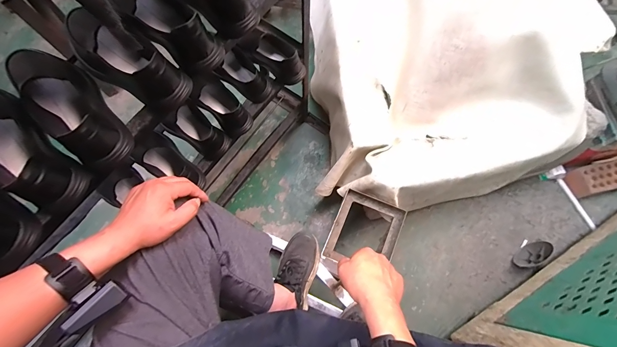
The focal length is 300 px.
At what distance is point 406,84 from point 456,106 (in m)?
0.160

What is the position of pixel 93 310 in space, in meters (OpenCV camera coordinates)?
(-0.262, 0.167, 0.370)

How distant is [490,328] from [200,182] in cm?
88.8

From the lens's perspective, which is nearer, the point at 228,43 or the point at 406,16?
the point at 228,43

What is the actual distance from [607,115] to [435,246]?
0.677 m

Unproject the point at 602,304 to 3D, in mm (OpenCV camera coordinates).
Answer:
(638, 285, 657)

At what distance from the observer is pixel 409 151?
2.937ft

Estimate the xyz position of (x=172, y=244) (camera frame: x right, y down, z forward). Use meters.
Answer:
(-0.197, 0.103, 0.440)

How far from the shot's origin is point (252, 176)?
1221 mm

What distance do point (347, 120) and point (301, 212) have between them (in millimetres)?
429

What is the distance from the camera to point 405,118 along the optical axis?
3.105 ft

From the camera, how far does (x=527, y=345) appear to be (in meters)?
0.677

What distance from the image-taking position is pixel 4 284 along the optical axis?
1.107 feet

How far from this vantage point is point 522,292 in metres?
0.935

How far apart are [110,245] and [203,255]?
5.12 inches

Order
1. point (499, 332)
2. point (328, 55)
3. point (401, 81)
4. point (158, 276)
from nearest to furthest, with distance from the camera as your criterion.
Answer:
point (158, 276)
point (499, 332)
point (401, 81)
point (328, 55)

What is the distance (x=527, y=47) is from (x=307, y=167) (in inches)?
31.06

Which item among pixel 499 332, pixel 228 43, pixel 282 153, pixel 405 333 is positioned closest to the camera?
pixel 405 333

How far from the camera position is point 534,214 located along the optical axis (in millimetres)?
1171

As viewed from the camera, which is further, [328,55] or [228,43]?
[328,55]

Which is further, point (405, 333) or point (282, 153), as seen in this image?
point (282, 153)

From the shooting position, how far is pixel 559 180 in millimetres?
1183

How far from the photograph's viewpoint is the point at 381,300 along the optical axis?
16.40 inches
